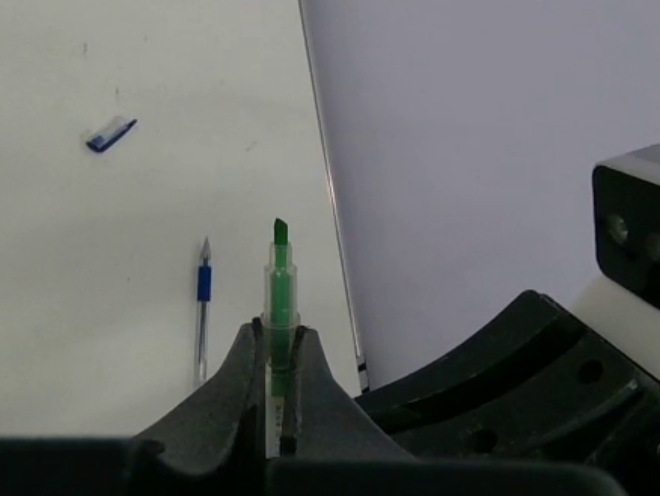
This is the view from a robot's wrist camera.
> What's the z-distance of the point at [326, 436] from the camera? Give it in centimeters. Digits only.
8.1
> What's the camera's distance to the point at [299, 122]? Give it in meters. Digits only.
0.634
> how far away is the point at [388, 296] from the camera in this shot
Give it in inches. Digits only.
28.1
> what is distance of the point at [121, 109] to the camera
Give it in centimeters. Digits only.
44.2
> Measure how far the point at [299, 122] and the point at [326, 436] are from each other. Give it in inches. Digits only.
22.7
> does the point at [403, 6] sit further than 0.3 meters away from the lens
Yes
